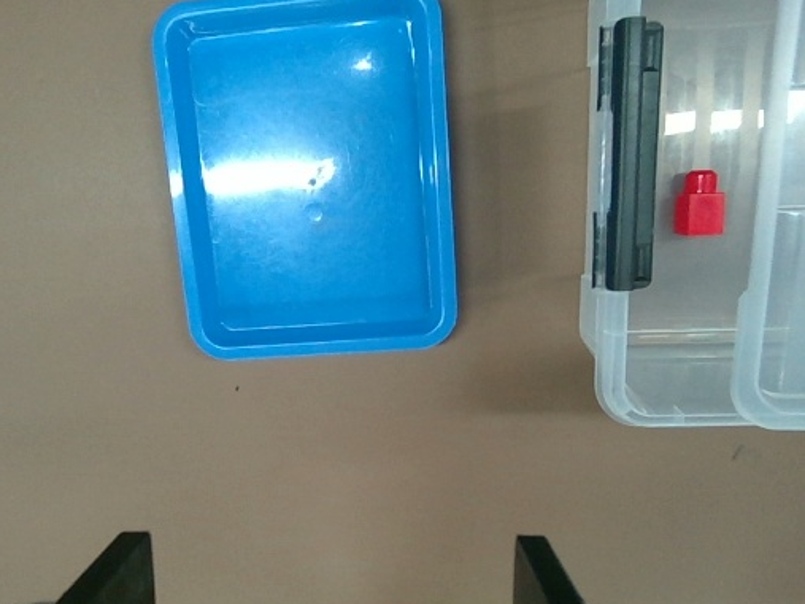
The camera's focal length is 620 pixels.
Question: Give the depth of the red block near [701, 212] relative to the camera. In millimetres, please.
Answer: 543 millimetres

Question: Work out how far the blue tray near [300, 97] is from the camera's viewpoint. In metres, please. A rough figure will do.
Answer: 0.58 metres

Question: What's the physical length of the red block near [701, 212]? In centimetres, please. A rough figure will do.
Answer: 6 centimetres

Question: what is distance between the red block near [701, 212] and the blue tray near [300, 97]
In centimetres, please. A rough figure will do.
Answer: 38 centimetres

